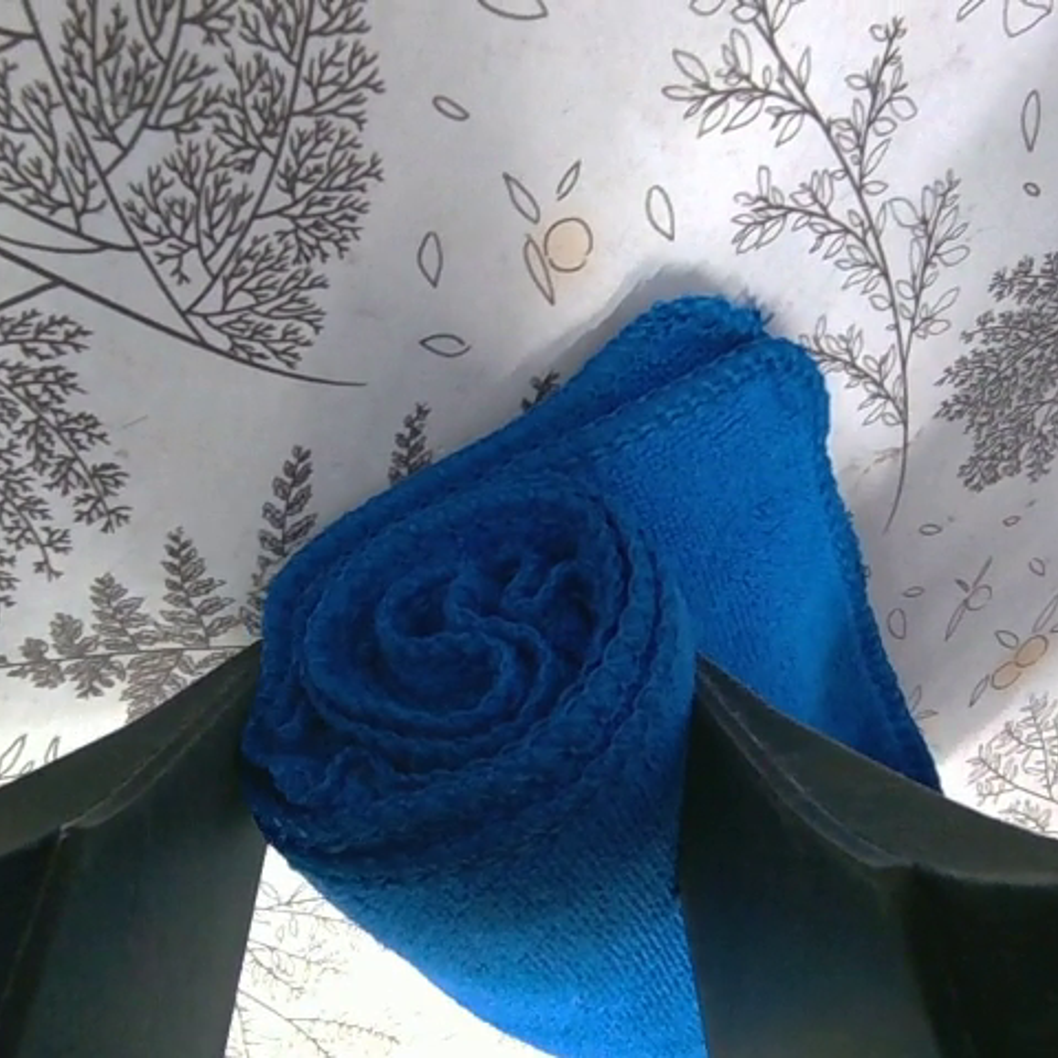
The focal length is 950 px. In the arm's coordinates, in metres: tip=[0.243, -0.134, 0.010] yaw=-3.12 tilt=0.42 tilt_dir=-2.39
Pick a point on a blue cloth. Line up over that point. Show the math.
Blue cloth: at (497, 611)
Where the gripper would land: (468, 662)
Gap right in the image ≈ -0.001 m
Gap up in the image ≈ 0.022 m
Image right, in the arm's axes = (cos(yaw), sin(yaw)) = (cos(-3.12), sin(-3.12)) = (-1.000, -0.022)
Image up, in the arm's axes = (-sin(yaw), cos(yaw)) = (0.022, -1.000)
Move = gap right · image right + gap up · image up = -0.001 · (-1.000, -0.022) + 0.022 · (0.022, -1.000) = (0.001, -0.022) m
Target = tip + move = (0.243, -0.134) + (0.001, -0.022) = (0.244, -0.156) m
Distance to move = √(0.001² + (-0.022)²) = 0.022 m
Lined up to begin with (within 0.02 m)? 0.022 ≥ 0.02, so no
